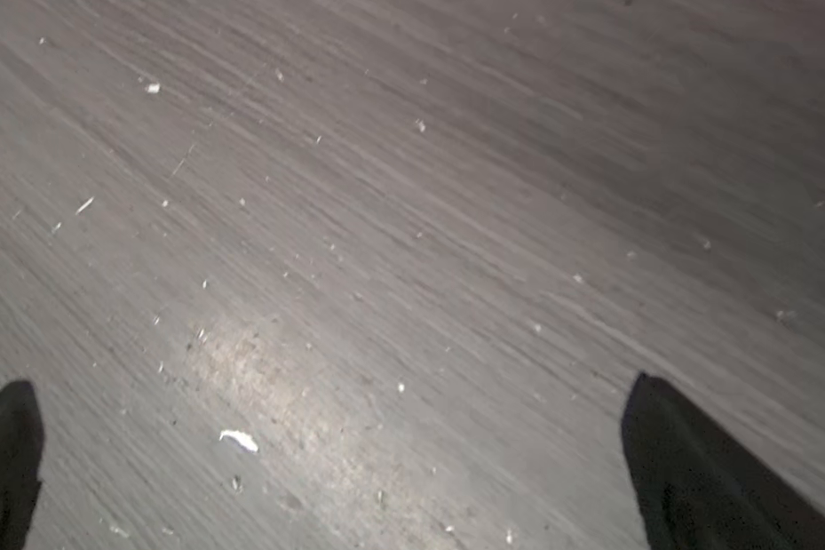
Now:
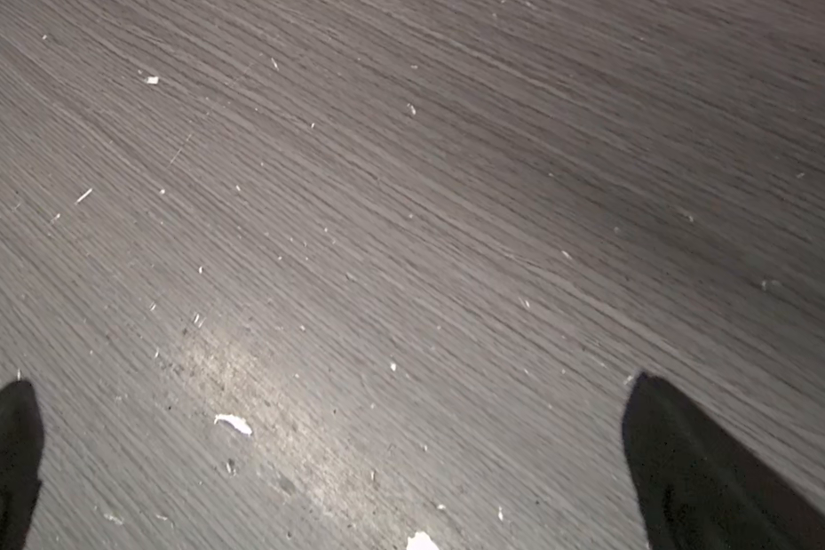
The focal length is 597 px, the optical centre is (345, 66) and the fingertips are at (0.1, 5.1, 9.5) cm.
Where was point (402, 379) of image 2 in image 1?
[410, 400]
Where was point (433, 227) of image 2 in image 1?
[442, 248]
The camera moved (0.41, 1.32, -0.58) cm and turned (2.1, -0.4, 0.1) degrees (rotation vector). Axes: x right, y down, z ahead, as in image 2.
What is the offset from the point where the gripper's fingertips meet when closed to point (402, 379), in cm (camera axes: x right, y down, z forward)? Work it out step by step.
Match in image 1: (410, 400)
Lens distortion: small
Without the rotation = (410, 400) rotated by (-2.1, 0.4, -0.1) degrees = (416, 430)
Disparity in y = 430 − 379 = 51 px
Pixels from centre = 430 − 66 = 364 px
Depth = (focal length × move down − pixels from centre × move ahead) ÷ disparity = (597 × 1.32 − 364 × (-0.58)) ÷ 51 = (788.04 − (-211.12)) ÷ 51 = 999.16 ÷ 51 = 19.6 cm
Right of the camera ≈ 1.9 cm
Down from the camera ≈ 9.6 cm
From the fingertips = (right, down, depth) − fingertips = (1.9, 9.6, 19.6) − (0.1, 5.1, 9.5) = (1.8, 4.5, 10.1) cm
Between the fingers? no
